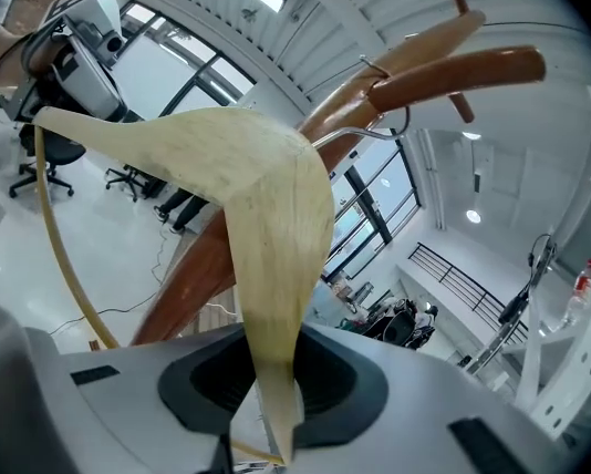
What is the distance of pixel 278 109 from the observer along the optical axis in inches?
99.12

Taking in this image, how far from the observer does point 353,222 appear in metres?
4.605

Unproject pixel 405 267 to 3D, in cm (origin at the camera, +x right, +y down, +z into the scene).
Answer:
(420.1, 113.7, 580.1)

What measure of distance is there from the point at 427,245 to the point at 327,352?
24.741 feet

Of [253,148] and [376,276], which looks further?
[376,276]

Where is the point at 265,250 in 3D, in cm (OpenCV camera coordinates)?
(-1.3, 0.6, 6.9)

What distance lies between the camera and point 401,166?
4.281m

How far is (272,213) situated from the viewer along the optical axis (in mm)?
68

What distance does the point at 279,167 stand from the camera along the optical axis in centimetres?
6.7

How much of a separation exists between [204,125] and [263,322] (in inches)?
3.77

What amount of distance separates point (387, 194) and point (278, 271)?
17.943 ft

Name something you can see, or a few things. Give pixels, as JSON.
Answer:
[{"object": "brown peg", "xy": [455, 68]}, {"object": "metal hook", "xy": [370, 130]}]

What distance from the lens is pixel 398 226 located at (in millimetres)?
5582

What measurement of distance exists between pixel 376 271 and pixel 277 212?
6.726 meters

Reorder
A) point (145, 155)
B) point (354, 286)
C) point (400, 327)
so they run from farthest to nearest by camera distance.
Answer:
1. point (354, 286)
2. point (400, 327)
3. point (145, 155)

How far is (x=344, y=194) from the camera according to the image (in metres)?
4.043

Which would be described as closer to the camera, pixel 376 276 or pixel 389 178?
pixel 389 178

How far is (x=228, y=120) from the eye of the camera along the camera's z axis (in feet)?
0.201
